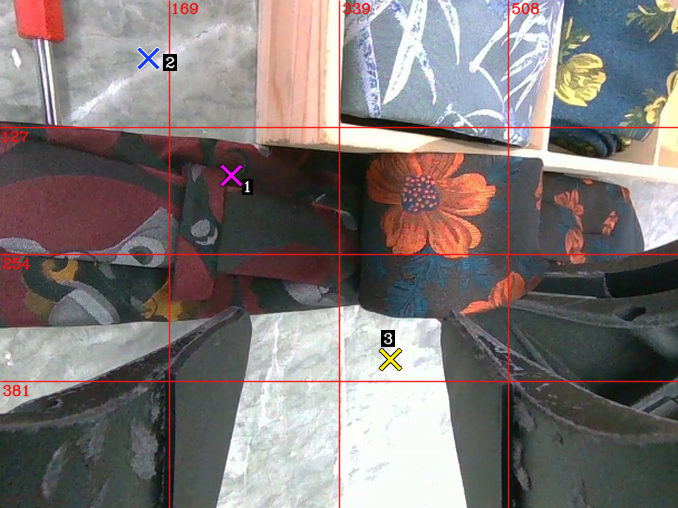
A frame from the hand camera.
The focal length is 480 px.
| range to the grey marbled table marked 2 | 0.163 metres |
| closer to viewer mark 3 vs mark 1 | mark 1 |
